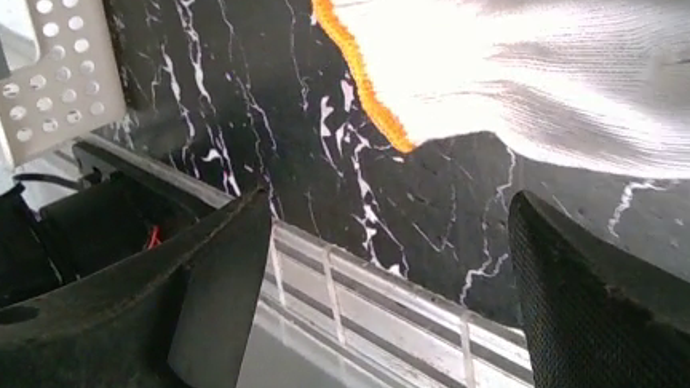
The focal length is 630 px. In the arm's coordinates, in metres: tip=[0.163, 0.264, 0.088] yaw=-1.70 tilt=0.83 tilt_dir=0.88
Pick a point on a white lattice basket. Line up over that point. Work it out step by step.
White lattice basket: at (3, 43)
Going straight down, the gripper lands at: (539, 117)
Gap right in the image ~ -0.309 m
Gap up in the image ~ -0.034 m (measured in the arm's xy plane; from this camera angle, the point appears above the landing spot)
Image right, in the arm's axes = (cos(yaw), sin(yaw)) = (cos(-1.70), sin(-1.70)) = (-0.129, -0.992)
Image up, in the arm's axes = (-sin(yaw), cos(yaw)) = (0.992, -0.129)
Move = gap right * image right + gap up * image up = -0.309 * (-0.129, -0.992) + (-0.034) * (0.992, -0.129) = (0.006, 0.311) m
Goal = tip + move = (0.163, 0.264) + (0.006, 0.311) = (0.169, 0.575) m
Distance to move = sqrt(0.006**2 + 0.311**2) = 0.311 m
Lined up to begin with (within 0.02 m)? 0.311 >= 0.02, so no
